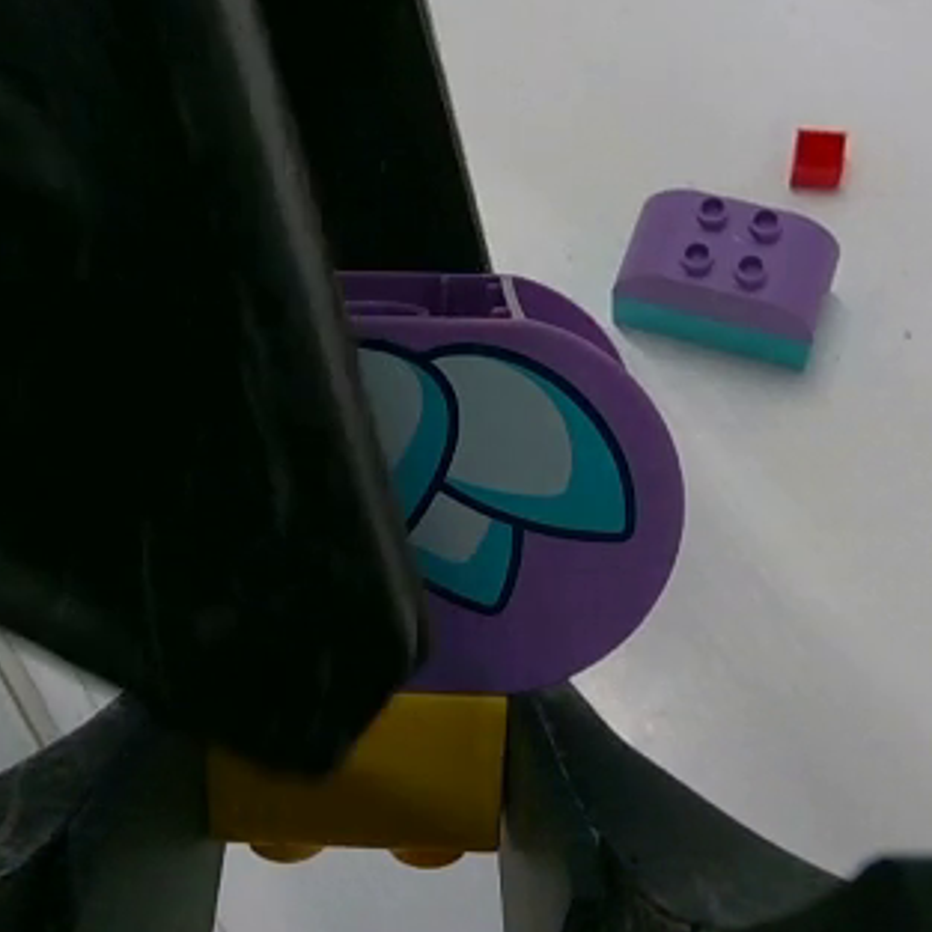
> To give the purple-and-teal brick at (731, 284) more sideways clearance from the purple brick at (546, 522), which way should the purple-and-teal brick at (731, 284) be slid in the image, left or right?
A. right
B. left
A. right
> After a quarter turn to the right, which edge would the purple-and-teal brick at (731, 284) be closer to, the bottom or top?
A. bottom
B. top
A. bottom
> Using a depth slice that isolates whichever of the purple brick at (546, 522) and the purple-and-teal brick at (731, 284) is nearer, would the slice contain the purple-and-teal brick at (731, 284)?
A. no
B. yes
A. no
